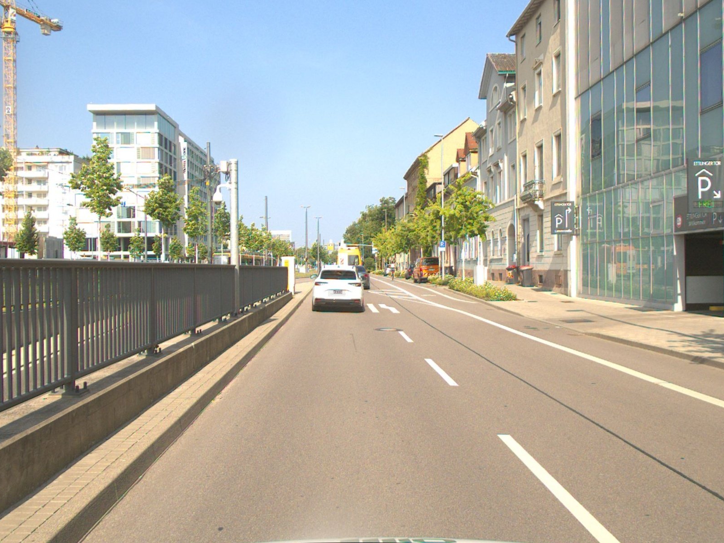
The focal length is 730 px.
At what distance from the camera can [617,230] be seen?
1168 inches

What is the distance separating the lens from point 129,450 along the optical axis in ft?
18.4

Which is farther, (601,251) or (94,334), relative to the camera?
(601,251)

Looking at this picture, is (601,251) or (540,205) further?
(540,205)

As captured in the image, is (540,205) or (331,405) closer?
(331,405)

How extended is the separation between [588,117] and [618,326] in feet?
51.4

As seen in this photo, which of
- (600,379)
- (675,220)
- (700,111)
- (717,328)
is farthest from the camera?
(675,220)

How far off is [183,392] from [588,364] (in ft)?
24.6

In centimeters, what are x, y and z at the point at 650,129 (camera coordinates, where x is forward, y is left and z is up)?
(2660, -1052, 491)

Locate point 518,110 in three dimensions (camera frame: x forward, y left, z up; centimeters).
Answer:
(4541, -971, 953)

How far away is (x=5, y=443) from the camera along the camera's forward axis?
4.19m

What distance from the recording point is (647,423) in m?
7.73

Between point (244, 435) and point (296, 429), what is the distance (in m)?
0.50

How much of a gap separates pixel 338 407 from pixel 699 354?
27.8ft

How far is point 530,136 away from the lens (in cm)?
4241

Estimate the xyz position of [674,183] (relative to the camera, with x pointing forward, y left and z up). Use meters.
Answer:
(24.87, -10.65, 2.86)

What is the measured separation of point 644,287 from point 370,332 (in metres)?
13.8

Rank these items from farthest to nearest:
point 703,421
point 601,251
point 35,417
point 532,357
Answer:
1. point 601,251
2. point 532,357
3. point 703,421
4. point 35,417

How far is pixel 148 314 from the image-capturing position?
799 cm

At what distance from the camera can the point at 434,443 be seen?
21.4 ft

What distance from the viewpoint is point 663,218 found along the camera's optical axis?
2568cm

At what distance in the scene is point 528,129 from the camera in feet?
141

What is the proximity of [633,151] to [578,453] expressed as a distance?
24.3 meters
